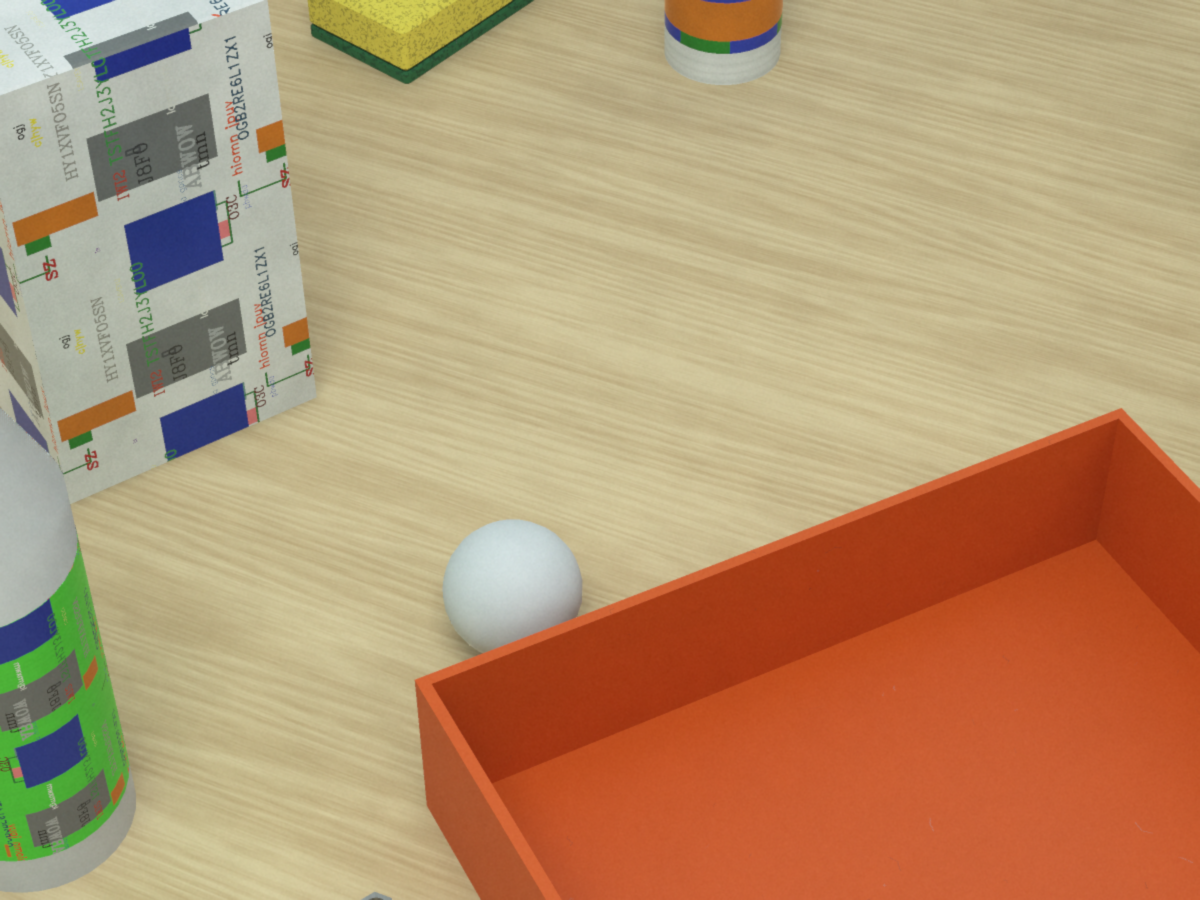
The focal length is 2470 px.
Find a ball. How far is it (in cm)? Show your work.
Location: (510, 584)
Endpoints: (444, 604), (573, 555)
Apparent size = sqrt((573 - 444)^2 + (604 - 555)^2) = 138 px
Actual size ≈ 4.2 cm
Depth = focal length * actual size / apparent size = 2470 * 4.2 / 138 = 75.2 cm
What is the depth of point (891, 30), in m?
1.013
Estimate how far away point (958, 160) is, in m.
0.950
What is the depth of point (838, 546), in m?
0.738
